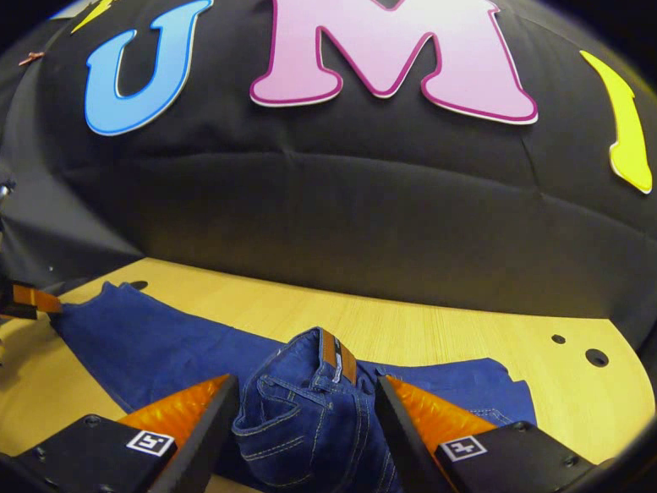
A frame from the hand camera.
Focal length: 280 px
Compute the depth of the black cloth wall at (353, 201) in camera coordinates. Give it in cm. 36.9 cm
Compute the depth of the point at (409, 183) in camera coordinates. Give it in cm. 33.3 cm
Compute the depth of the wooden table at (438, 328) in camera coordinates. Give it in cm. 37.2 cm
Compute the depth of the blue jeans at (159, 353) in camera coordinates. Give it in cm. 28.6 cm
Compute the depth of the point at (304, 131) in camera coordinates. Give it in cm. 32.7 cm
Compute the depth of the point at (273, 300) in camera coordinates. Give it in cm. 45.7 cm
